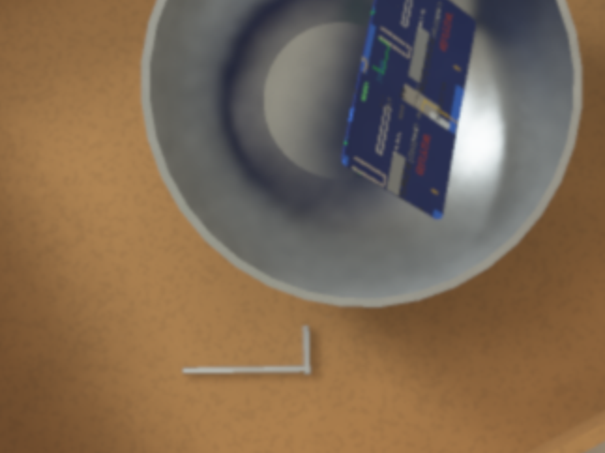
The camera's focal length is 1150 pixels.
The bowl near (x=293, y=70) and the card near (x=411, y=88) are 2.3 inches apart.
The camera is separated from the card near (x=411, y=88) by 16.7 inches.
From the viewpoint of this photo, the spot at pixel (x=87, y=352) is 17.6 inches away.
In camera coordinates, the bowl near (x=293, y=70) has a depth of 18.2 inches.
